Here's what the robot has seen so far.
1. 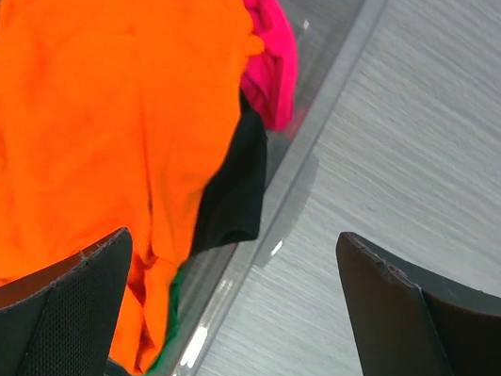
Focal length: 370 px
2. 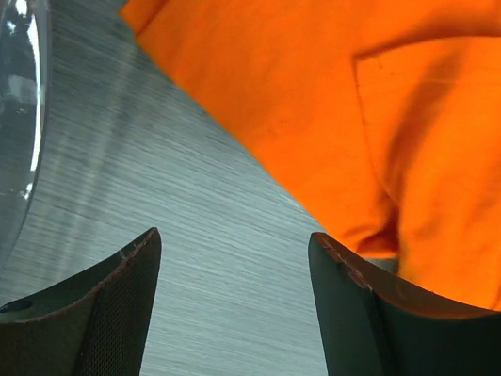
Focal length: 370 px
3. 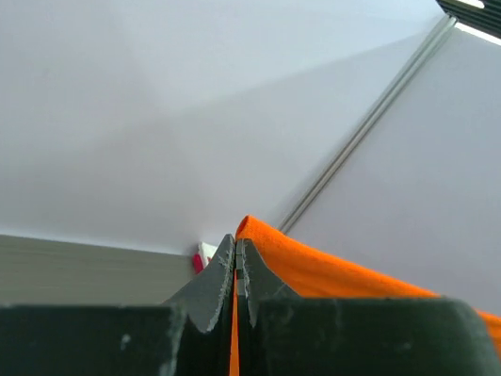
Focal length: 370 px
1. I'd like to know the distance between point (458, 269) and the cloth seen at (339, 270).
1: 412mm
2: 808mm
2: 808mm
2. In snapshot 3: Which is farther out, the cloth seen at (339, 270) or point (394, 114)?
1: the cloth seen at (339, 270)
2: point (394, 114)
2: point (394, 114)
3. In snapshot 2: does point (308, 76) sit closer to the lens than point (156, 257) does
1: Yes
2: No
2: No
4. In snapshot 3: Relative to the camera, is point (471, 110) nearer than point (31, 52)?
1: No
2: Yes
1: No
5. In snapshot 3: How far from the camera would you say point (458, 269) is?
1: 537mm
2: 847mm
2: 847mm
